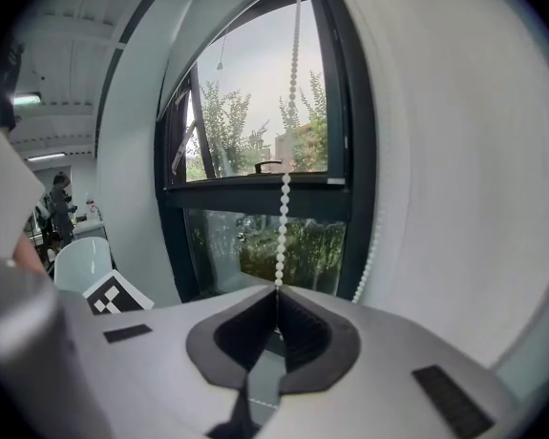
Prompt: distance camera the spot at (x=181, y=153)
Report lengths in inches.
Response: 23.4 in

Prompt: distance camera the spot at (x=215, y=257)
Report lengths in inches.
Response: 32.2 in

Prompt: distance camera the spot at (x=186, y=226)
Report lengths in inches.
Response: 27.3 in

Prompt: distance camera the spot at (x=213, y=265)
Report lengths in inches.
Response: 33.2 in

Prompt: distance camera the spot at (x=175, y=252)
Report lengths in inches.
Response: 25.7 in

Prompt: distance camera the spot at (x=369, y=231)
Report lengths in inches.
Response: 8.1 in

